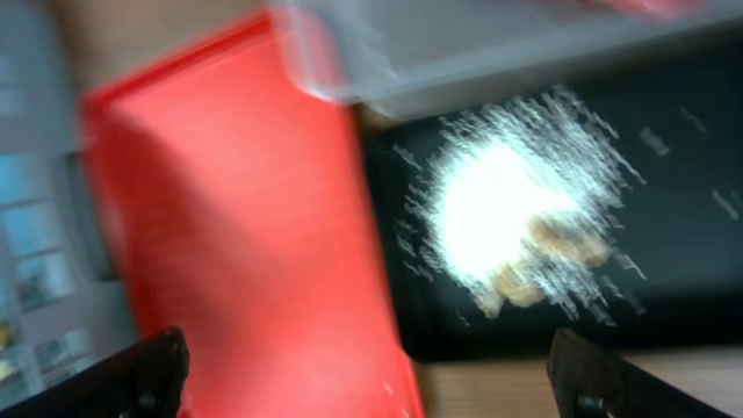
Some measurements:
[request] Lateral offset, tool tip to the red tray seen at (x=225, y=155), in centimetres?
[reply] Roughly 13.8 cm to the left for the red tray seen at (x=225, y=155).
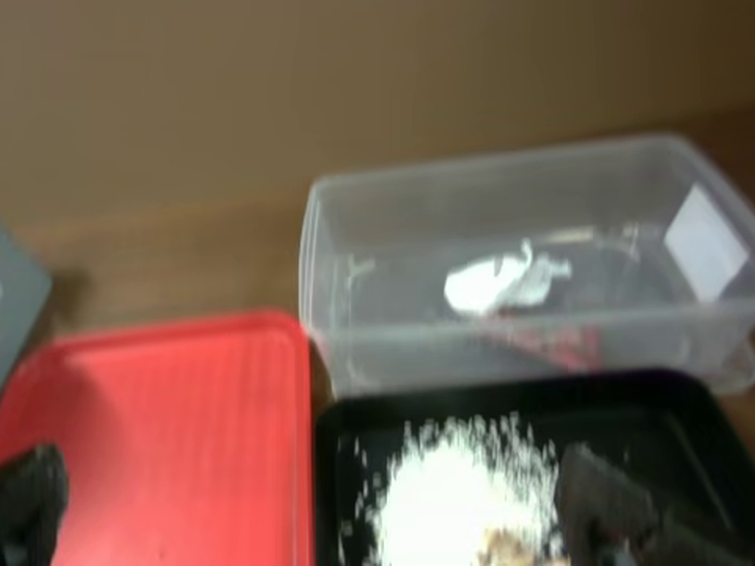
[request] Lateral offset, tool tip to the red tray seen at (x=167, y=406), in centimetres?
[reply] Roughly 13.0 cm to the left for the red tray seen at (x=167, y=406).
